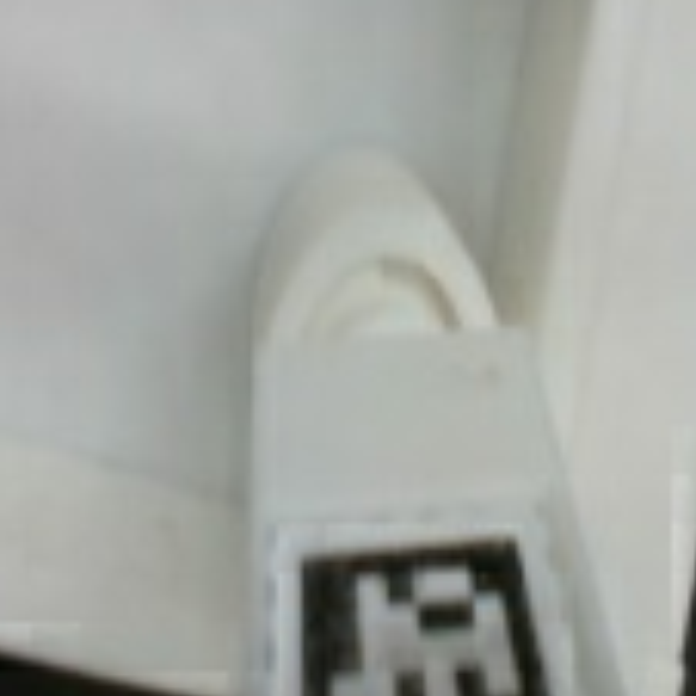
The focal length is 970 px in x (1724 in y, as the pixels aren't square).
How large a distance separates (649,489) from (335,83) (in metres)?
0.057

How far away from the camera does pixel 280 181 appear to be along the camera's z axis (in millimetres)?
151

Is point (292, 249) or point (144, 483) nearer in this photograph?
point (292, 249)

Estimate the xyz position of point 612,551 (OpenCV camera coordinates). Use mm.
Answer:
(37, 16, 135)

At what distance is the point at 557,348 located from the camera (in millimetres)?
130

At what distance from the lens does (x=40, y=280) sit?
5.88 inches

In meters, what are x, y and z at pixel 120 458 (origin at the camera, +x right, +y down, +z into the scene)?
(-0.036, 0.010, 0.156)

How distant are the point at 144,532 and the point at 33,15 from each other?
0.149 ft

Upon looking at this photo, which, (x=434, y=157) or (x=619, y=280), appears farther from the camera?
(x=434, y=157)

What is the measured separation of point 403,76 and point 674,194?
4.3 centimetres

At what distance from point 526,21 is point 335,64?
30mm

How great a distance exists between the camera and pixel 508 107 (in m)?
0.151

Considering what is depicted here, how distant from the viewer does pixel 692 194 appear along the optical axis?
0.128 m

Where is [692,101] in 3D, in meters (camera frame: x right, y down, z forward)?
(0.045, -0.018, 0.126)

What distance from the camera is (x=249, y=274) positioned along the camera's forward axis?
0.153 metres

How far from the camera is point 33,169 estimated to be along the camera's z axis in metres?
0.147

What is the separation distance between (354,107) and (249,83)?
0.053 ft

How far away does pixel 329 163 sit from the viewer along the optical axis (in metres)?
0.149

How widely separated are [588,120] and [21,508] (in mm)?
85

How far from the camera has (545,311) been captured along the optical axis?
0.425 feet
